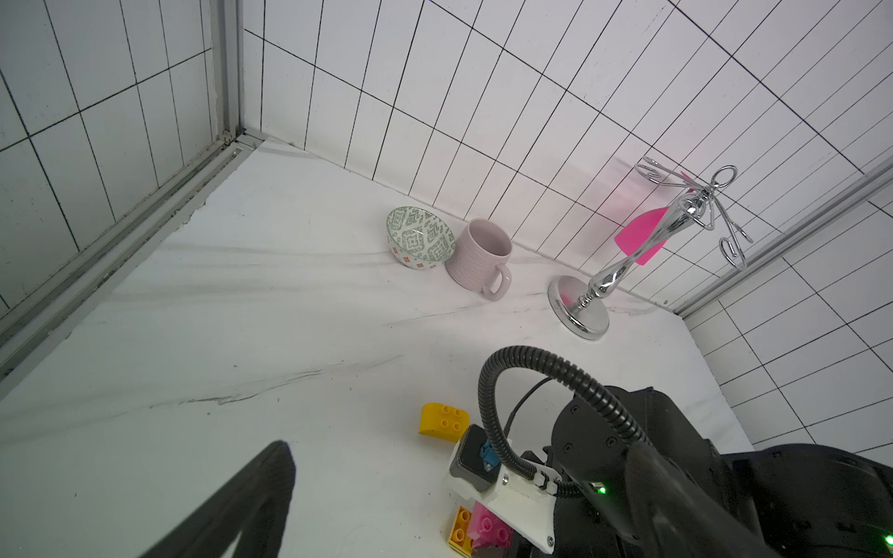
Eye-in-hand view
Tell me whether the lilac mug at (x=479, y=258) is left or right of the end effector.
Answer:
Right.
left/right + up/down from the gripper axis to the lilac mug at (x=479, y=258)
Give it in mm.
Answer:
29 mm right / 111 mm down.
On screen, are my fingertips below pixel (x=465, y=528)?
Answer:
No.
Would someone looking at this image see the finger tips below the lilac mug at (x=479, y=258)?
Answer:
Yes.
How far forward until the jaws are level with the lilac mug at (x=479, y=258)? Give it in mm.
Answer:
404 mm.
